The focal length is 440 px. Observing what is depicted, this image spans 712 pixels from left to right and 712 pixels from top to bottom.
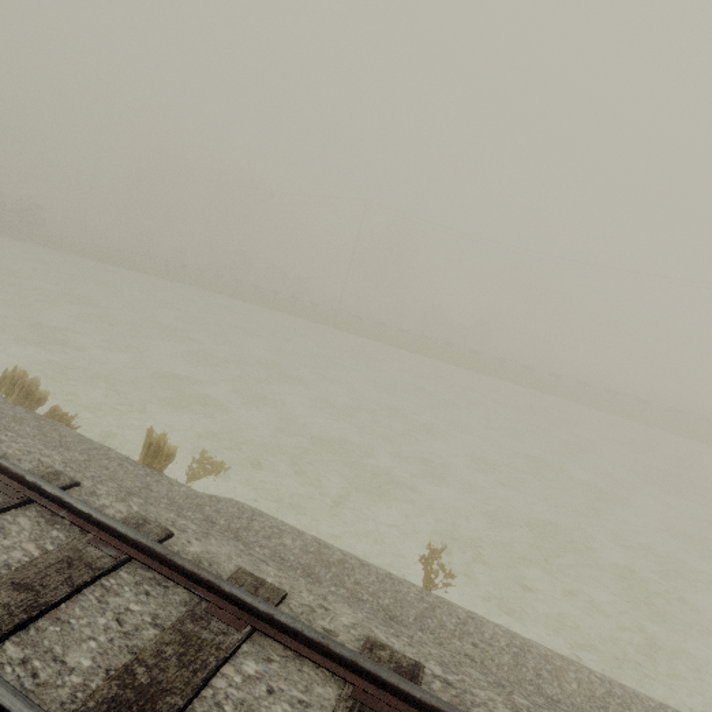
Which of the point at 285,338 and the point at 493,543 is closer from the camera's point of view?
the point at 493,543

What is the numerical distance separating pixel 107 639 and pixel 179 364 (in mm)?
13086

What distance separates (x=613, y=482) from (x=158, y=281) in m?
32.7

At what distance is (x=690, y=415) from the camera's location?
3006 cm

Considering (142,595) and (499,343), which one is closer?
(142,595)

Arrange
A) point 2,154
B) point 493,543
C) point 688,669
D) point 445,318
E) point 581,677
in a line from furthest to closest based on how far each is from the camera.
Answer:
point 2,154 > point 445,318 > point 493,543 > point 688,669 > point 581,677

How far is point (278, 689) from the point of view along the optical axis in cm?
317

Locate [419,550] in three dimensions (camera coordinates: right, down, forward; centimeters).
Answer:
(117, 361, 786)

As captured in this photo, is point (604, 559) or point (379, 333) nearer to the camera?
point (604, 559)

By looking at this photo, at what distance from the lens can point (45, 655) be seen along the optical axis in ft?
9.72

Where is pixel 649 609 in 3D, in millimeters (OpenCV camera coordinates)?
(5466, 4721, 7878)

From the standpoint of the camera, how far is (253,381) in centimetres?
1585

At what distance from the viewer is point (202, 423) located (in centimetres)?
1093

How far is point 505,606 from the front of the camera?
6.92m

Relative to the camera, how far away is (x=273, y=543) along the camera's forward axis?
5.11 meters

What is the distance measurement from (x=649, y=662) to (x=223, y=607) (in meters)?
6.79

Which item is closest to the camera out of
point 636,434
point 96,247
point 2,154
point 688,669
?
point 688,669

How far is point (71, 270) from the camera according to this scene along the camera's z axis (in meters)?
28.9

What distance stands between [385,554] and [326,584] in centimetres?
308

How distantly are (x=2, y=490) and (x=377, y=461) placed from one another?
8.35m

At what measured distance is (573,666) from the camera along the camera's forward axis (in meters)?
4.44

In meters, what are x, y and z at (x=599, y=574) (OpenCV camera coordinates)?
(4.95, 4.47, 8.66)
